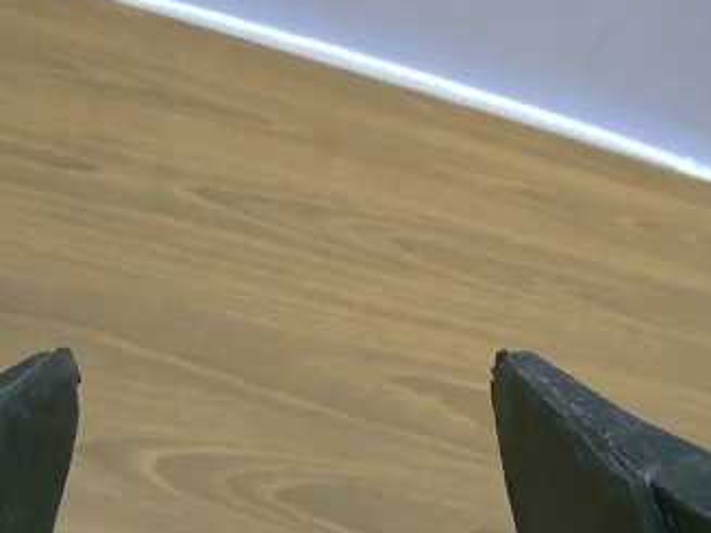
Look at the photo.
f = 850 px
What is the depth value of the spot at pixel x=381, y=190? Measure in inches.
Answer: Looks like 20.6 inches.
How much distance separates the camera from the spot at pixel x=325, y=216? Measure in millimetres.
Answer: Close to 499 millimetres.
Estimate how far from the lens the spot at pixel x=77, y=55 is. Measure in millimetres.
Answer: Maybe 525 millimetres.
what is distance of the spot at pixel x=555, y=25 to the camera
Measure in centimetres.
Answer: The spot at pixel x=555, y=25 sits about 56.3 centimetres away.
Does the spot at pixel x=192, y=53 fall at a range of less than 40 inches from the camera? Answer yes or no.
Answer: Yes
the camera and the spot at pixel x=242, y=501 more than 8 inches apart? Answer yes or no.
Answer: Yes
